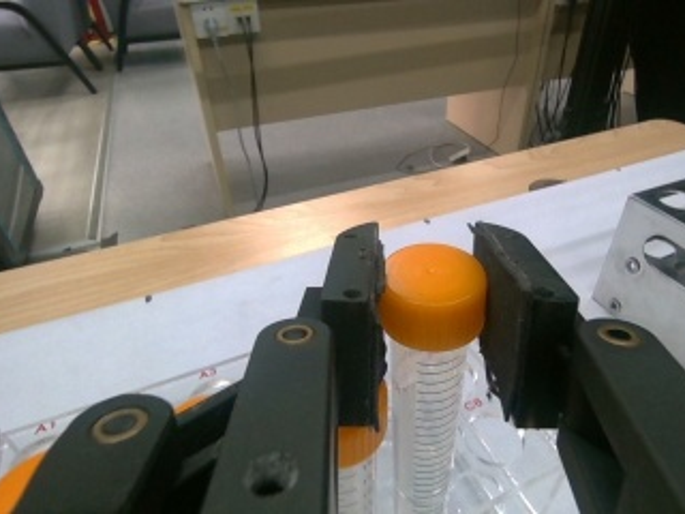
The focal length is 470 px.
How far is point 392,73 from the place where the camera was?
1.474 m

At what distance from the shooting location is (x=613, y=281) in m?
0.254

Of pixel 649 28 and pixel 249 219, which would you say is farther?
pixel 649 28

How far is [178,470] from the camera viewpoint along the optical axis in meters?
0.062

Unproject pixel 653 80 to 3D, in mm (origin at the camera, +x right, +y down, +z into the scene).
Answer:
(838, -476, 1179)

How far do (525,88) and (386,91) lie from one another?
0.525m

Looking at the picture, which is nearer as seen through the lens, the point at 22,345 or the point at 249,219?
the point at 22,345

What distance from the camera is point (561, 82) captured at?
1.650m

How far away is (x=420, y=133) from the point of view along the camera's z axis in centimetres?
219.3

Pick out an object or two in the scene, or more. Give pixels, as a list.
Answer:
- clear graduated tube (427,407)

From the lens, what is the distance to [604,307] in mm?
265

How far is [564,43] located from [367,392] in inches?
72.47

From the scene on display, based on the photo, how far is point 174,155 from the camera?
214.1 cm

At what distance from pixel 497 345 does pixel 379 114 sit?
2.453 m

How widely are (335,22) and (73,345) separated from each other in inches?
51.00

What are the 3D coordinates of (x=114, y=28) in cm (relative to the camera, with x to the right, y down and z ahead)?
(-161.0, -162.2, 341.6)

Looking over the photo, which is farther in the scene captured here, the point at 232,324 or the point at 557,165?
the point at 557,165

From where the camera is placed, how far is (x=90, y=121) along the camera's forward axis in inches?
99.95
